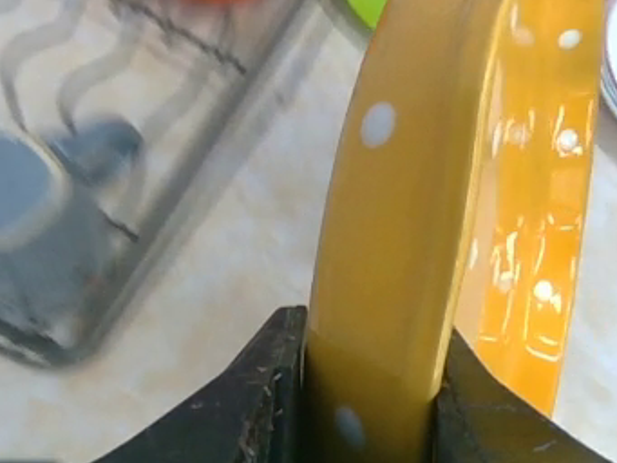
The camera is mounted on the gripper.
Query: In the actual world, the spot at pixel [203, 8] is how far from the spot at pixel [76, 11]? Round it. Tell me briefly.
Result: They're about 7 centimeters apart.
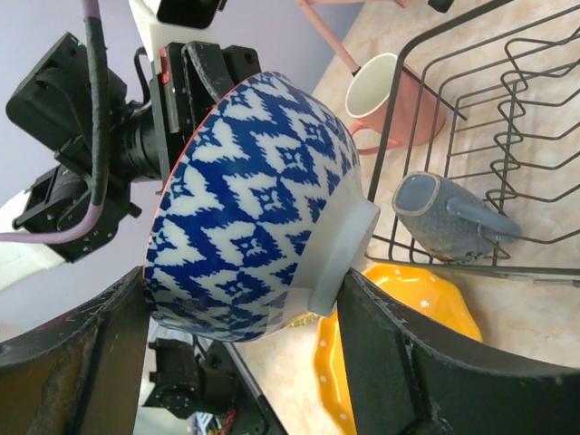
Query: In the actual world, the spot at pixel [414, 347] is how far from the spot at pixel [50, 21]? Round it. Tell me briefly.
Result: They're about 69 centimeters apart.
